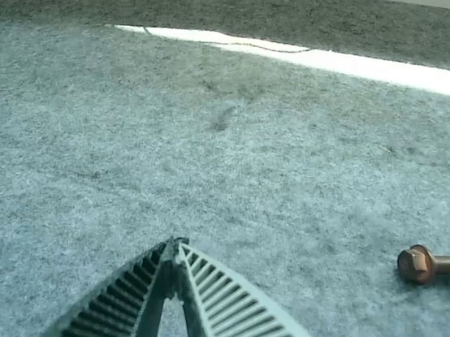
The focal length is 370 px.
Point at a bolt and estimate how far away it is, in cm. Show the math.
Pixel: (419, 266)
Opposite edges: (426, 247), (426, 282)
Size in the image = 282 − 247 = 35 px
Physical size ≈ 1.8 cm
Depth = focal length × physical size ÷ size in the image = 370 × 1.8 ÷ 35 = 19.0 cm
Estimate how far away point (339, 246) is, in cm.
21.1
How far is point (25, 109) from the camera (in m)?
0.283
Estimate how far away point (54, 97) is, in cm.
29.1
